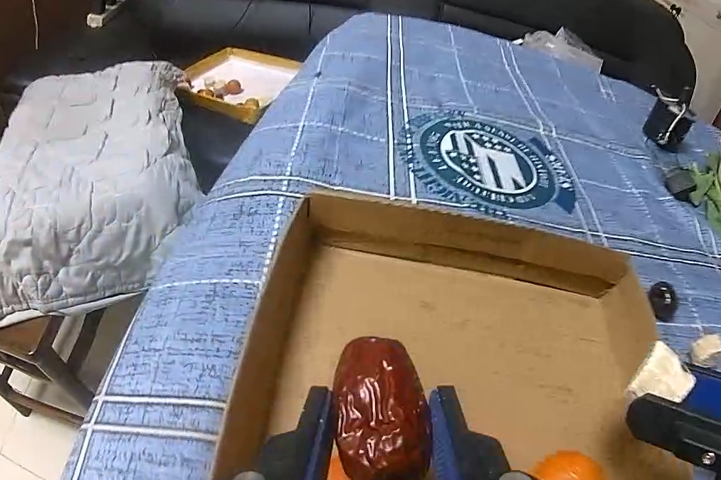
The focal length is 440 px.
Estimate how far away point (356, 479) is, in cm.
10.3
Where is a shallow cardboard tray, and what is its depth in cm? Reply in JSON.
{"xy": [537, 323], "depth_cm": 23.8}
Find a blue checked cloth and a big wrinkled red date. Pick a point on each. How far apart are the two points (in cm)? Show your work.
Blue checked cloth: at (399, 109), depth: about 36.3 cm
Big wrinkled red date: at (383, 429), depth: about 10.2 cm
Offset in the image plane: about 19.1 cm
Depth offset = 36.3 - 10.2 = 26.1 cm
Straight-line distance = sqrt(offset in the image plane^2 + depth offset^2) = sqrt(19.1^2 + 26.1^2) = 32.3 cm
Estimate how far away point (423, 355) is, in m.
0.213
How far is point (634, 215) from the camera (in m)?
0.331
